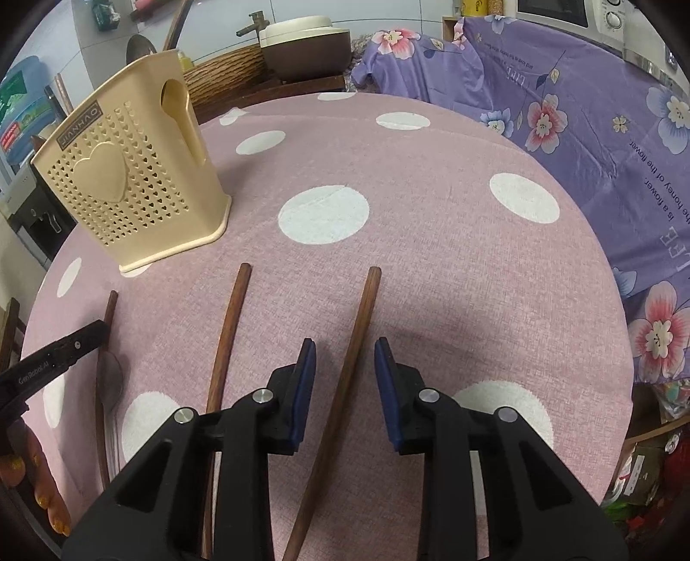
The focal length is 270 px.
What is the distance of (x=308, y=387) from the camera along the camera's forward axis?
9.4cm

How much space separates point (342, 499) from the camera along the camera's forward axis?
0.09m

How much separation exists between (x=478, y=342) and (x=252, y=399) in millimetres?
110

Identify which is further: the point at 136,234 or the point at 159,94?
the point at 136,234

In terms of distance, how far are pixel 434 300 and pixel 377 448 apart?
83mm

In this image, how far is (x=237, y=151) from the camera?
0.29m

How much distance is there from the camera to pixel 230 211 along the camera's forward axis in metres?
0.21

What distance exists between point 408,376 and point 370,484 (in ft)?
0.18

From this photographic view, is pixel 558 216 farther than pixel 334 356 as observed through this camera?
Yes

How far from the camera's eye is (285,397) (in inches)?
2.99

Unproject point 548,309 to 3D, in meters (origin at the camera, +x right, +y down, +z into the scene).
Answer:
(0.122, 0.018, 0.125)

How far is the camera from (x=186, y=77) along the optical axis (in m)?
0.47

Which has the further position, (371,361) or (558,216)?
(558,216)

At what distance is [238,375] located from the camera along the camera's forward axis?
129 millimetres

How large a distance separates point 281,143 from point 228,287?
0.21m

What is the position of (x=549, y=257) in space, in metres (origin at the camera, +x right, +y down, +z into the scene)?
(0.145, -0.016, 0.146)

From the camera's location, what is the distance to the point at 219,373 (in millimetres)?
128
